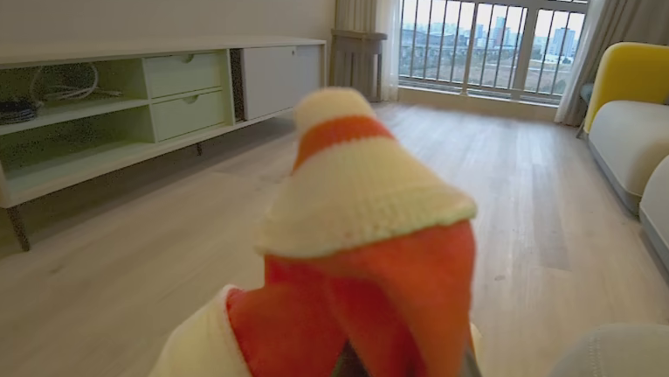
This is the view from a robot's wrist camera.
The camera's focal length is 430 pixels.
What is the Euclidean distance between the spot at pixel 142,275 and the low TV cabinet at pixel 63,108? Reply in plain English. The spot at pixel 142,275 and the low TV cabinet at pixel 63,108 sit about 63 cm from each other.
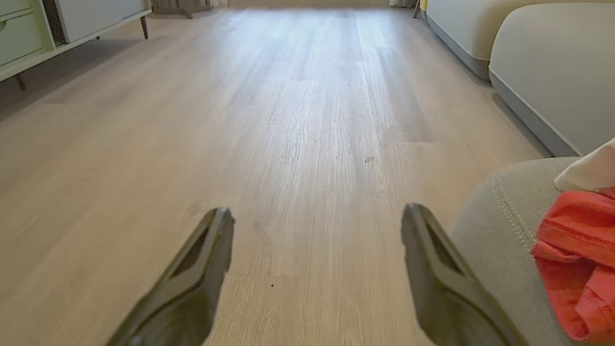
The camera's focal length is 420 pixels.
What is the Euclidean distance between the spot at pixel 285,240 and the spot at pixel 37,291? Reply in plain English. The spot at pixel 285,240 and the spot at pixel 37,291 sit about 49 cm from each other.
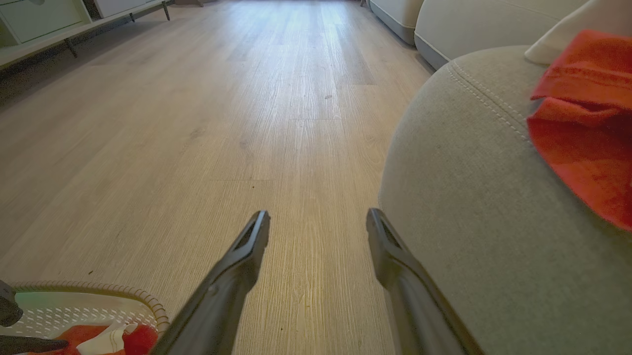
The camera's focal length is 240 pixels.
What is the Euclidean distance between the grey seat at pixel 469,197 and the pale sofa at pixel 473,24? Reply in plain English. The grey seat at pixel 469,197 and the pale sofa at pixel 473,24 sit about 95 cm from each other.
